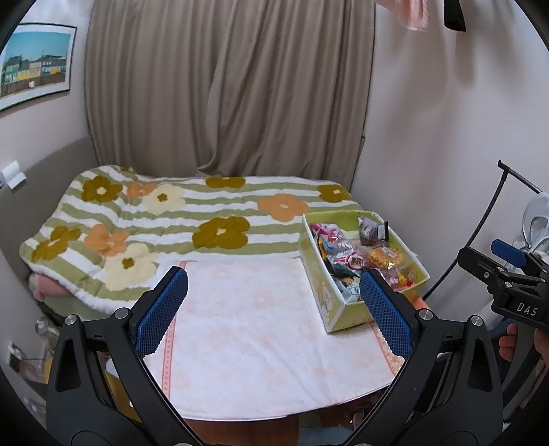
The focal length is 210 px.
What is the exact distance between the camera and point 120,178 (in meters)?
1.183

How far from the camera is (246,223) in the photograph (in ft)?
3.557

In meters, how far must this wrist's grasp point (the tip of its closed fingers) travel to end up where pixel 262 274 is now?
0.457

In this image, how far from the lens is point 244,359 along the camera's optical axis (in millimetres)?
355

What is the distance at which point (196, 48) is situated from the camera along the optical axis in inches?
41.96

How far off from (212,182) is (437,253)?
1.446 m

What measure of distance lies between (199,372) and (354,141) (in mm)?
1705

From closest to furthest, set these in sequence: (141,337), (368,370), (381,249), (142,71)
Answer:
(141,337) < (368,370) < (381,249) < (142,71)

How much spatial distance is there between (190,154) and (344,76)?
1.287 m

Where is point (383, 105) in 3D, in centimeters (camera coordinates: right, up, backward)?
(77.3, 75.2, -122.0)

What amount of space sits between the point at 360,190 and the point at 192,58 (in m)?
1.615

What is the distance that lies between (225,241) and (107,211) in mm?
713

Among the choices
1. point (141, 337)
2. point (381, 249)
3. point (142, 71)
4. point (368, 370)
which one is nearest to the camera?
point (141, 337)

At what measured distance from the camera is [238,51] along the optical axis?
1117 millimetres

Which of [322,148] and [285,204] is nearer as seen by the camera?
[285,204]

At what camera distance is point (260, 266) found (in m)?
0.596

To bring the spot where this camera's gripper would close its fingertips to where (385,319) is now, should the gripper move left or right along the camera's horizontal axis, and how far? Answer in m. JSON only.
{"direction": "right", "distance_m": 0.052}

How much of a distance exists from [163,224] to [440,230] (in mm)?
1429

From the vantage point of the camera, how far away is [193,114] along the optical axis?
1.307m

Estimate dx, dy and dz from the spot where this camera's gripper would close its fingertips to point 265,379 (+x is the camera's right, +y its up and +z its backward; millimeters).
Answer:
(-16, -292, -185)

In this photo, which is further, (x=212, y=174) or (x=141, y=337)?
(x=212, y=174)

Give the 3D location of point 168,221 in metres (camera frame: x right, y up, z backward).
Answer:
(-0.548, -0.050, -1.013)

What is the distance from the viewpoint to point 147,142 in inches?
52.95

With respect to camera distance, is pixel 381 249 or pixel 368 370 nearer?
pixel 368 370

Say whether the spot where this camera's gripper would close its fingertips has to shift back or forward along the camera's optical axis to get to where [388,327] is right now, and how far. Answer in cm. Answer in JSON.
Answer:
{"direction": "back", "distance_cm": 5.5}

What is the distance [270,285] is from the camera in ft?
1.757

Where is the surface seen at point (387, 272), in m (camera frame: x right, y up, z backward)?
(0.262, -0.139, -0.423)
